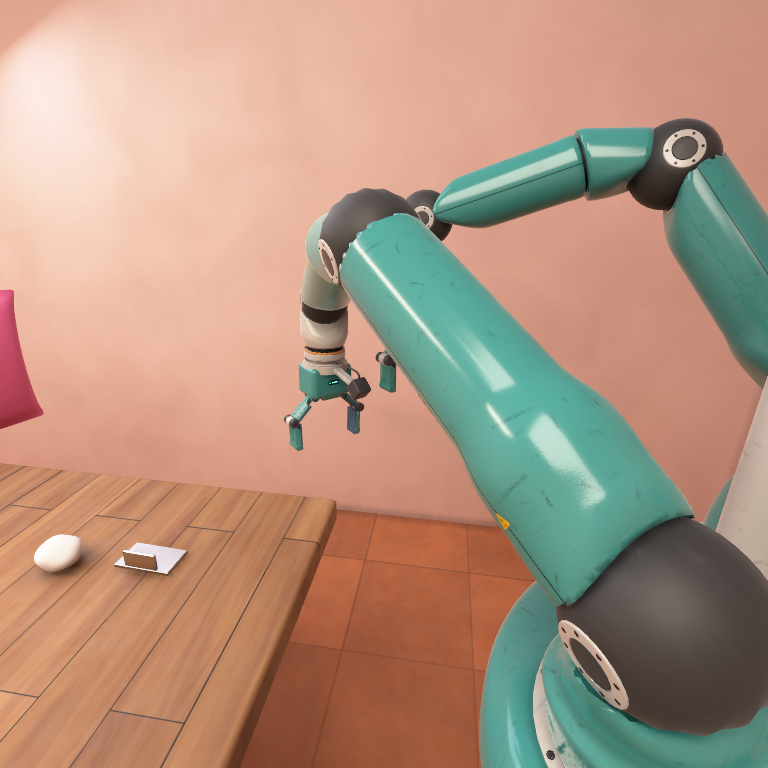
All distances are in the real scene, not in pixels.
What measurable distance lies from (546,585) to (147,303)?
6.491 ft

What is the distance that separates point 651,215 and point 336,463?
4.926ft

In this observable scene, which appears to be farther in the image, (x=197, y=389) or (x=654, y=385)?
(x=197, y=389)

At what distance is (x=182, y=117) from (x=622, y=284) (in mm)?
1654

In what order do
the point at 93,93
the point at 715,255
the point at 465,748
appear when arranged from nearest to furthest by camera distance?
the point at 715,255, the point at 465,748, the point at 93,93

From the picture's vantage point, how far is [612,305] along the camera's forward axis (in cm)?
161.6

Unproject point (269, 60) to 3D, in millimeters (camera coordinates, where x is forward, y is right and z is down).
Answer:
(1510, -380, -1073)

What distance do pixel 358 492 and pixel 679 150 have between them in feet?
5.794

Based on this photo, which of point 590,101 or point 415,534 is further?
point 415,534

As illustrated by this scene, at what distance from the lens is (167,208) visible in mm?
1723

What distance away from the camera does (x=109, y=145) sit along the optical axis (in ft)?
5.495

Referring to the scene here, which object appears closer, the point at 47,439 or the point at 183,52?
the point at 183,52

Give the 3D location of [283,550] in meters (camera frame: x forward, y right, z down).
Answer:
(0.769, -0.170, 0.281)

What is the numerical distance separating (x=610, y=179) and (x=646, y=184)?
0.125 ft

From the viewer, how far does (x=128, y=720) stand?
50.5cm

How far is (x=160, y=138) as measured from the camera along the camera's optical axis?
1.641 meters

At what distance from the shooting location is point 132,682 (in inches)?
21.49

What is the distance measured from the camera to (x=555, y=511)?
0.790 feet

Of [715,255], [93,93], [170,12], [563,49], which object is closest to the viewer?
[715,255]

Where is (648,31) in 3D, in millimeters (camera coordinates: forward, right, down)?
(1346, 782, -1043)

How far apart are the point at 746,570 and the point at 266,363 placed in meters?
1.795

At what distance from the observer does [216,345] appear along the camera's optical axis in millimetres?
1885

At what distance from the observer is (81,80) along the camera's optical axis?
1.613 meters
